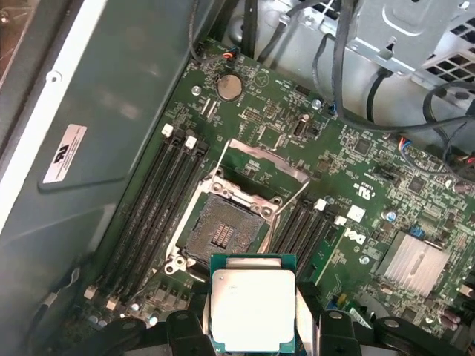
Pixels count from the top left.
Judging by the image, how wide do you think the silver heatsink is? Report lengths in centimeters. roughly 4.7 cm
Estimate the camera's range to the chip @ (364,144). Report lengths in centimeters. roughly 25.4 cm
